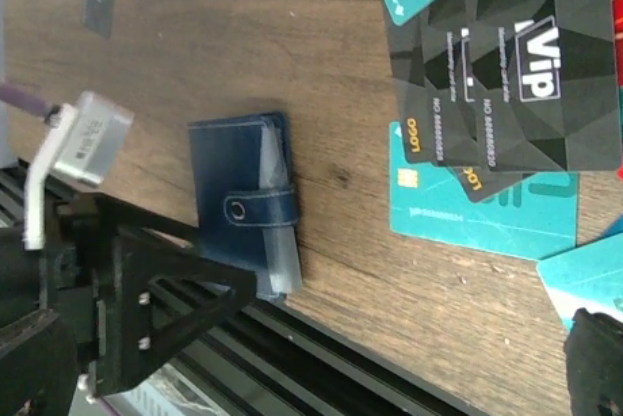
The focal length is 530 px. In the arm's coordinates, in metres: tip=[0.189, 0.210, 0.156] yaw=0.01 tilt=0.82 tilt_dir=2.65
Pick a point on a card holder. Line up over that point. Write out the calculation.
Card holder: pixel (241, 155)
Going straight down, the gripper lands at: (581, 222)
Offset right in the picture ~ -0.176 m
Offset up in the picture ~ 0.016 m
Picture right, in the arm's axes = (cos(yaw), sin(yaw)) = (cos(0.01), sin(0.01)) = (1.000, 0.010)
Picture up, in the arm's axes = (-sin(yaw), cos(yaw)) = (-0.010, 1.000)
Move = offset right * picture right + offset up * picture up = -0.176 * (1.000, 0.010) + 0.016 * (-0.010, 1.000) = (-0.176, 0.014) m
Goal = tip + move = (0.189, 0.210) + (-0.176, 0.014) = (0.013, 0.224) m
Length of the move = sqrt((-0.176)**2 + 0.014**2) = 0.177 m
Lined up already (within 0.02 m)? 0.177 >= 0.02, so no
